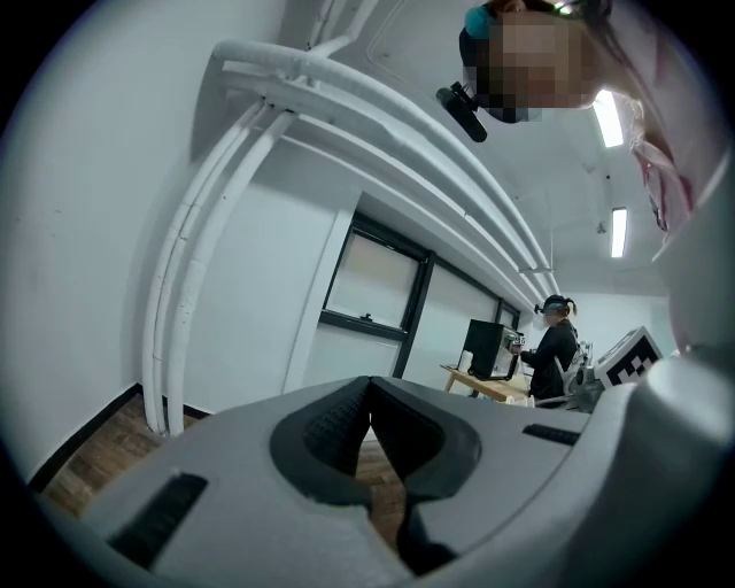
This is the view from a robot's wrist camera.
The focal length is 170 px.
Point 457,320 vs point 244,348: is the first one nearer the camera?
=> no
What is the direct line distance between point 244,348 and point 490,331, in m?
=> 1.81 meters
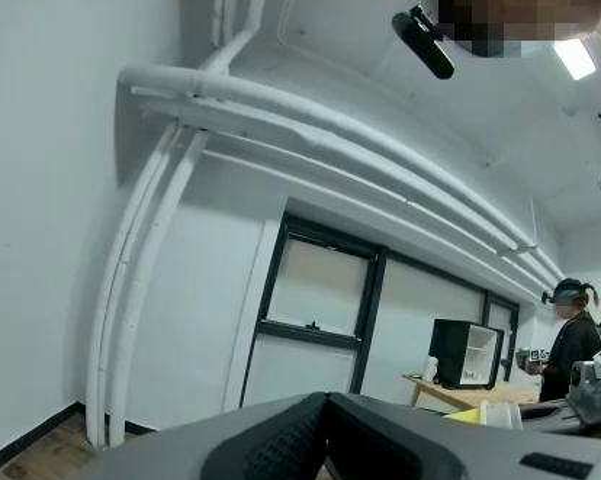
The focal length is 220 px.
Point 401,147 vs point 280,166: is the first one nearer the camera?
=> yes
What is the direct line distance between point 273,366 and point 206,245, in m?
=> 0.99 meters
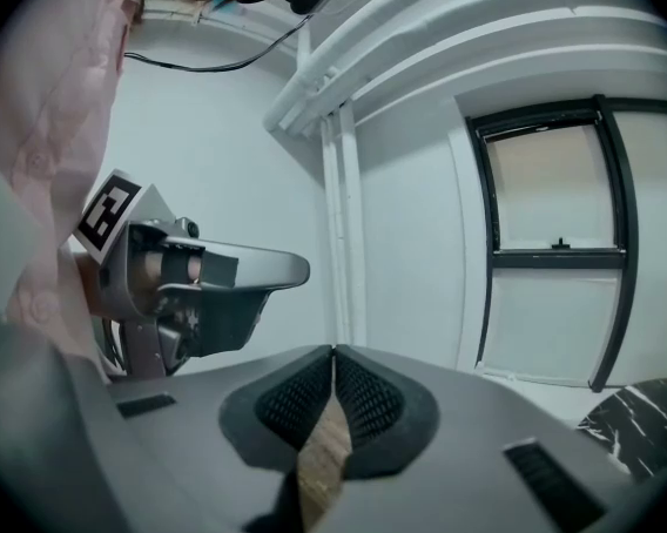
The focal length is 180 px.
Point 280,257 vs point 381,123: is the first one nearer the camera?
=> yes
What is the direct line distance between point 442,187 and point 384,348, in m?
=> 1.11 meters
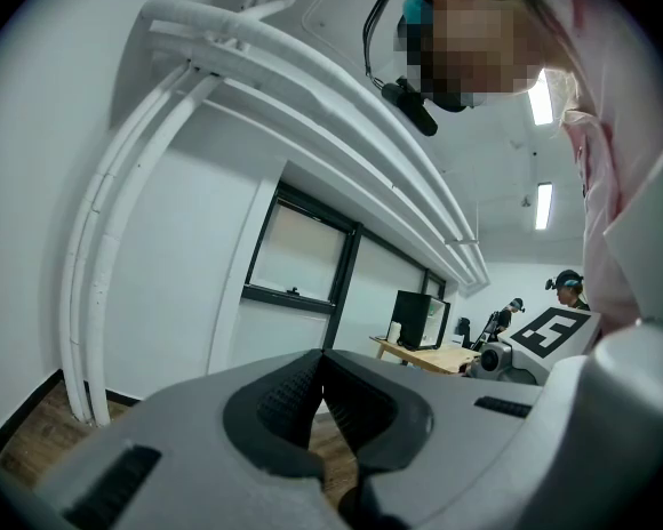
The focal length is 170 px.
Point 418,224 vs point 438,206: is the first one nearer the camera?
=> no
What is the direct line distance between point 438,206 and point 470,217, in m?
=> 2.57 meters
